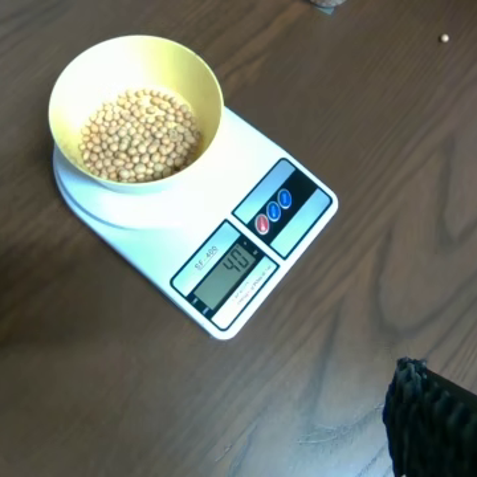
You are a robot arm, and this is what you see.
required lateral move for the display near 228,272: right
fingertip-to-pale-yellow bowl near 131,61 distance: 28.7cm
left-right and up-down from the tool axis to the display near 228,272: 3.2cm to the right and 9.3cm down
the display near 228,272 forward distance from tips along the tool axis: 20.9cm
